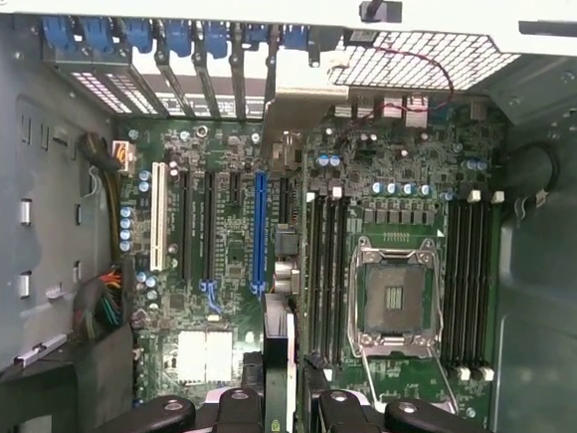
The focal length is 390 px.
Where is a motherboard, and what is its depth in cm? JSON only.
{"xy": [369, 234], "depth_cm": 32.9}
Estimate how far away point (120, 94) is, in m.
0.26
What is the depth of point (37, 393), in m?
0.20
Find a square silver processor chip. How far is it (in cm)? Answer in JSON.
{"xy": [394, 288], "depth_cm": 33.1}
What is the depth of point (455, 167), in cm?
32.9
